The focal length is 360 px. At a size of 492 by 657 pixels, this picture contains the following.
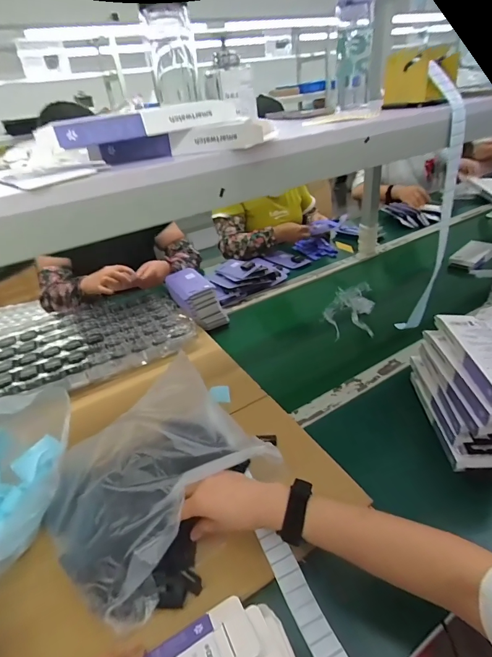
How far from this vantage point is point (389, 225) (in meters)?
1.568

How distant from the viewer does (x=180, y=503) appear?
434 millimetres

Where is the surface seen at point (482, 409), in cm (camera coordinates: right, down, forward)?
(30.8, 10.6, 46.8)

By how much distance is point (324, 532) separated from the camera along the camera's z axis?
39.1 cm

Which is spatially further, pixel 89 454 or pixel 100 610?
pixel 89 454

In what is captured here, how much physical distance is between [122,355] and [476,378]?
0.662 meters

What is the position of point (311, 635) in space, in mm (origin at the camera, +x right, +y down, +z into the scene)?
(71, 332, 389)

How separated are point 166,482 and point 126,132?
1.371ft

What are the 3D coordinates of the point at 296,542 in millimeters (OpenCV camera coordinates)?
(57, 238, 401)

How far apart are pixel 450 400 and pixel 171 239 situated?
0.991 meters

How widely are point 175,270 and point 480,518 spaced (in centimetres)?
92.7

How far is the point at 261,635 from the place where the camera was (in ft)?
1.238

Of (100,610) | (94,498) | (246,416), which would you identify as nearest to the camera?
(100,610)

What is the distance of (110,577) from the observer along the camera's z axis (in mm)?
407

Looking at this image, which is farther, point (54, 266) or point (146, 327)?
point (54, 266)

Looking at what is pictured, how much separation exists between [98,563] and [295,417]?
37.3 cm

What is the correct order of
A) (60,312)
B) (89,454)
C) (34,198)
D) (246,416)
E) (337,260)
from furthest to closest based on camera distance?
(337,260) > (60,312) > (246,416) > (89,454) > (34,198)

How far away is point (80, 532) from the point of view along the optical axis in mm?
451

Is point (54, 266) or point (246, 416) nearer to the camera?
point (246, 416)

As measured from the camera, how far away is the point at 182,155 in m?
0.414

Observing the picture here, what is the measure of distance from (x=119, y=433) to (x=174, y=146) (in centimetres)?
39.1

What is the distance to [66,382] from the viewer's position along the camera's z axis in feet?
2.383

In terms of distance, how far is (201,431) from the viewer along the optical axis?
0.539m
